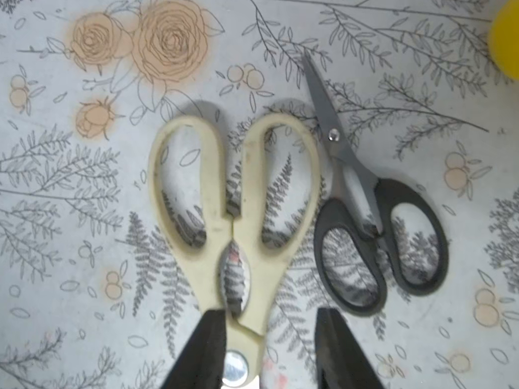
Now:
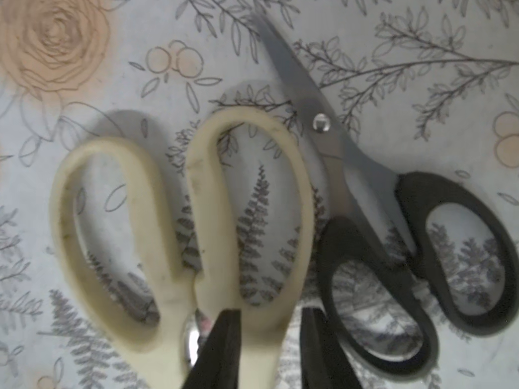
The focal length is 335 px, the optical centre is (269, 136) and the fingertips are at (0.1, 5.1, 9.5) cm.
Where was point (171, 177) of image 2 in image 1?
[228, 151]
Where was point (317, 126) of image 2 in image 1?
[331, 137]
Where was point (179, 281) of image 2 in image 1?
[225, 219]
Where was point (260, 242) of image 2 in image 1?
[279, 206]
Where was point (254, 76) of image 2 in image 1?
[295, 96]
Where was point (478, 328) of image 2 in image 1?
[416, 294]
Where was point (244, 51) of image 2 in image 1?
[292, 79]
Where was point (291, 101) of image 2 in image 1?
[317, 117]
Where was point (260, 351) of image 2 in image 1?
[266, 281]
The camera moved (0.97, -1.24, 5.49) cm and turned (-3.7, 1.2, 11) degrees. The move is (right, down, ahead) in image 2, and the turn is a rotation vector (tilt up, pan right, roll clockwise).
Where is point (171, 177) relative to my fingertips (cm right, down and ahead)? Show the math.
In image 1: (228, 151)
Lens distortion: small
With the camera's turn undone = (228, 151) rotated by (3.7, -1.2, -11) degrees = (223, 138)
Shift in x = 223 - 171 = 52 px
Pixels from centre = 223 - 269 = -46 px
Depth = (focal length * move right - pixels from centre * move ahead) / shift = (335 * 0.97 - (-46) * 5.49) / 52 = (324.95 - (-252.54)) / 52 = 577.49 / 52 = 11.1 cm
Right of the camera = (x - centre x) * depth / focal length = (171 - 269) * 11.1 / 335 = -3.2 cm
Down from the camera = (y - centre y) * depth / focal length = (177 - 136) * 11.1 / 335 = 1.4 cm
From the fingertips = (right, down, depth) - fingertips = (-3.2, 1.4, 11.1) - (0.1, 5.1, 9.5) = (-3.3, -3.7, 1.6) cm
Is that point where the fingertips would close? no
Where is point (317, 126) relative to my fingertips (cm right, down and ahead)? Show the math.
In image 1: (331, 137)
Lens distortion: small
With the camera's turn undone = (331, 137) rotated by (3.7, -1.2, -11) degrees = (321, 104)
Shift in y = 104 - 126 = -22 px
Pixels from centre = 104 - 136 = -32 px
Depth = (focal length * move down - pixels from centre * move ahead) / shift = (335 * (-1.24) - (-32) * 5.49) / (-22) = (-415.4 - (-175.68)) / (-22) = -239.72 / (-22) = 10.9 cm
Right of the camera = (x - centre x) * depth / focal length = (317 - 269) * 10.9 / 335 = 1.6 cm
Down from the camera = (y - centre y) * depth / focal length = (126 - 136) * 10.9 / 335 = -0.3 cm
From the fingertips = (right, down, depth) - fingertips = (1.6, -0.3, 10.9) - (0.1, 5.1, 9.5) = (1.5, -5.4, 1.4) cm
Is that point where the fingertips would close? no
